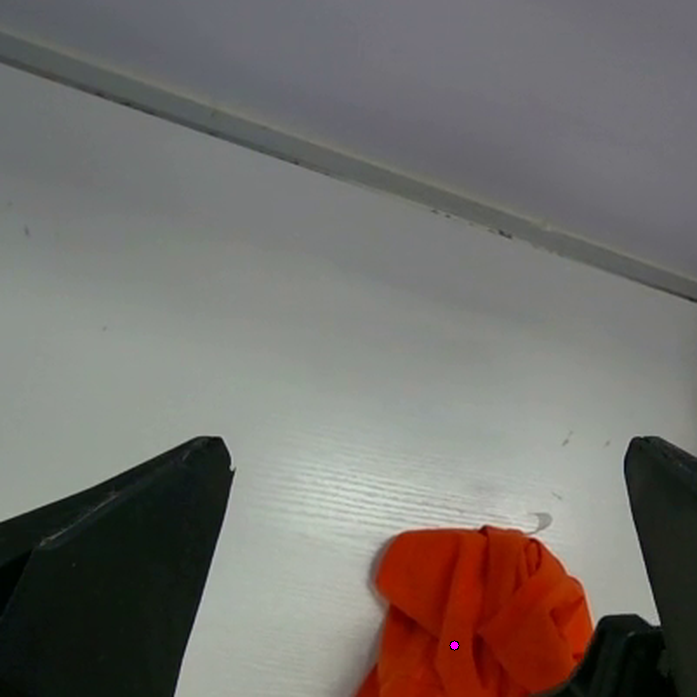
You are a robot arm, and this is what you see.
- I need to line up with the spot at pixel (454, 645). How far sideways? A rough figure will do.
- 1 centimetre right
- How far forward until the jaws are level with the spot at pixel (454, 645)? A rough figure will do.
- 6 centimetres
